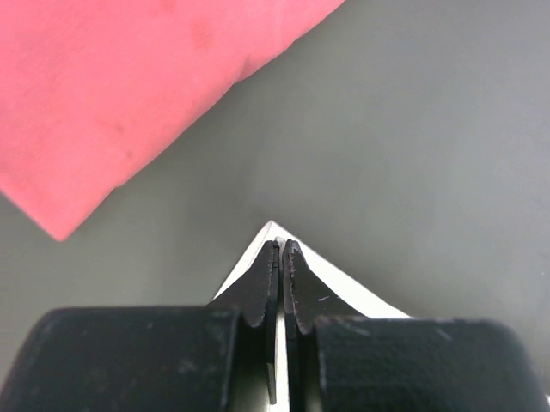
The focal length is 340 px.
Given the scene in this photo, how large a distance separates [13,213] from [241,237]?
0.117m

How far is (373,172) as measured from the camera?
0.217 meters

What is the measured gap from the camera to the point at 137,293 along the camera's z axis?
18.2 centimetres

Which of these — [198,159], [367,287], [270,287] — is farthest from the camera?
[367,287]

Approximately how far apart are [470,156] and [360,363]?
0.807ft

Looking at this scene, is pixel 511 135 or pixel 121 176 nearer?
pixel 121 176

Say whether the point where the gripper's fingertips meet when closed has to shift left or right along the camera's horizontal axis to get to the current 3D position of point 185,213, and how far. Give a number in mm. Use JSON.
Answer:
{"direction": "left", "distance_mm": 54}

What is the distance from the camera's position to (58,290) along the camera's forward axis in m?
0.172

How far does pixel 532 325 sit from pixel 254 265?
0.249 meters

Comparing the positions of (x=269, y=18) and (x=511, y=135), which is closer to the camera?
(x=269, y=18)

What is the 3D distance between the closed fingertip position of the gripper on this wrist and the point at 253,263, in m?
0.037

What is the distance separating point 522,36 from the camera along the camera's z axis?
0.246 meters

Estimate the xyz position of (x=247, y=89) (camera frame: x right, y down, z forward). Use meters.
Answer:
(-0.019, -0.069, 0.197)

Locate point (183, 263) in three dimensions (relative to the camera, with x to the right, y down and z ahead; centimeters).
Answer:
(-5.4, 3.2, 18.8)

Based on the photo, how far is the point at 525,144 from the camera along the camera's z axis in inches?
9.72

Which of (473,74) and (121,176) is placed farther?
(473,74)

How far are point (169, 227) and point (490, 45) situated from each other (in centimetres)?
25.4

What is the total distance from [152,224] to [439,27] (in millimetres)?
229

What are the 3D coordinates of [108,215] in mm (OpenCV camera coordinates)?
(-91, 5, 179)

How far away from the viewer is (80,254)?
0.175 m

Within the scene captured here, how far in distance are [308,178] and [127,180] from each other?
0.334 ft

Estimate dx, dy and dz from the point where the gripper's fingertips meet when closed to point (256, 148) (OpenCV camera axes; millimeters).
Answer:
(-14, -53, 49)

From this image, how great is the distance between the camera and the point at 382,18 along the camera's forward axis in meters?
0.219

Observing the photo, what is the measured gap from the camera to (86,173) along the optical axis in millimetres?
154

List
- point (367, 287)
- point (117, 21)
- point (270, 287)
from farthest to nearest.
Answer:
point (367, 287) > point (117, 21) > point (270, 287)

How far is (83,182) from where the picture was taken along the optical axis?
155mm

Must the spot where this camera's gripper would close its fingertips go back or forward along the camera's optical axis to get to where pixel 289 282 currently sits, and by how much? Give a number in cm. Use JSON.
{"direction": "back", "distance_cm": 5.3}
